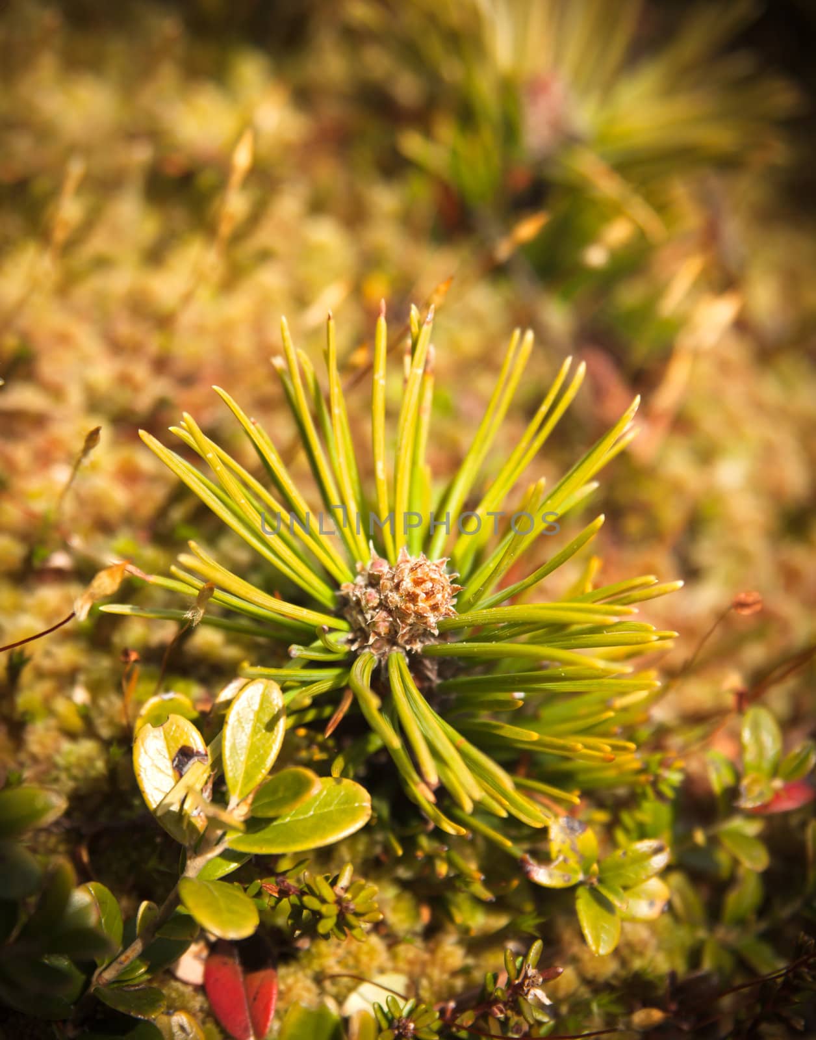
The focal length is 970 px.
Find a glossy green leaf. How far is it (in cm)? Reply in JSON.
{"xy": [312, 821], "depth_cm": 11.0}
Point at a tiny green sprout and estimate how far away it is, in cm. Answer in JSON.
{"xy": [325, 903], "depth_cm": 11.7}
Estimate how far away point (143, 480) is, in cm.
16.0
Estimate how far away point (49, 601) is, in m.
0.146
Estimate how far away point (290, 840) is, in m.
0.108
